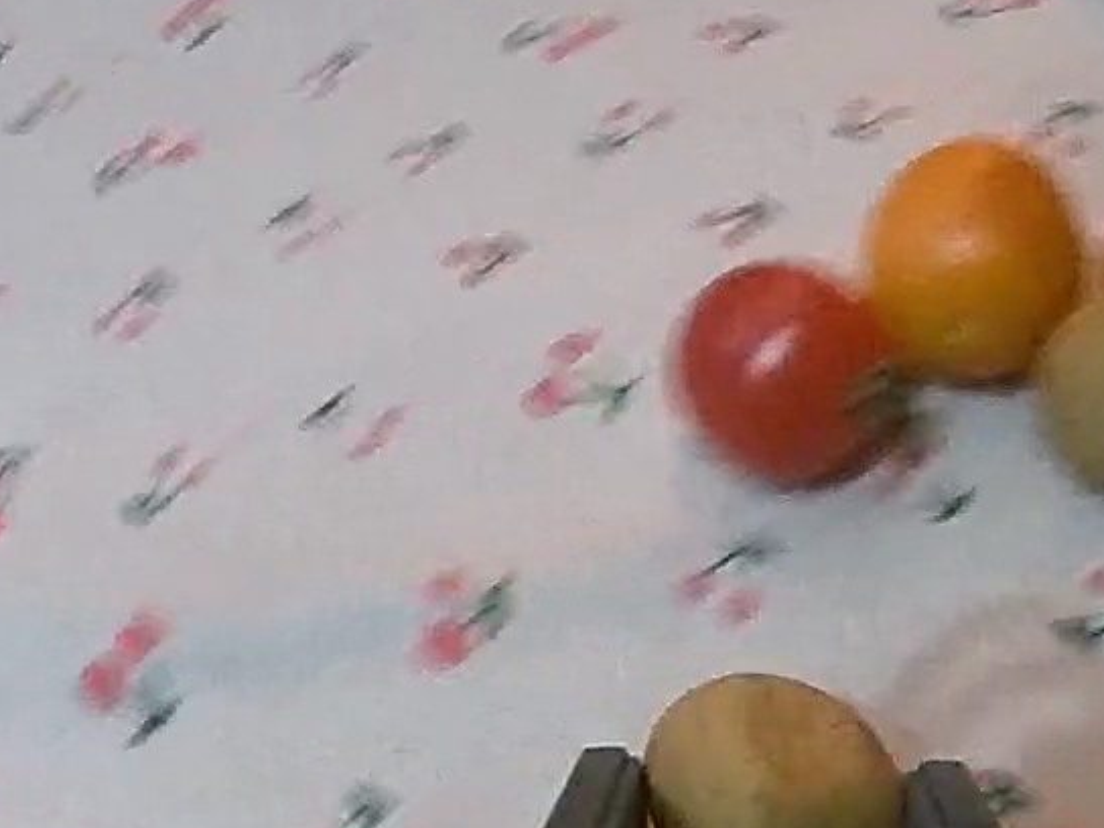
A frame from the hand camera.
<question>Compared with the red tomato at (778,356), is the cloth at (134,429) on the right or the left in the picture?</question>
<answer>Left.</answer>
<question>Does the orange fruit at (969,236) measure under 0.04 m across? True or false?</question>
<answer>True.</answer>
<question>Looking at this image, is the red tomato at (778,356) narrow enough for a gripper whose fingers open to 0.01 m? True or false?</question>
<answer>False.</answer>
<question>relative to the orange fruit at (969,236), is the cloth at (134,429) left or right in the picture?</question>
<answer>Left.</answer>
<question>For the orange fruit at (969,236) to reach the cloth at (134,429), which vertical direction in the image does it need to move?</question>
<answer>Down.</answer>
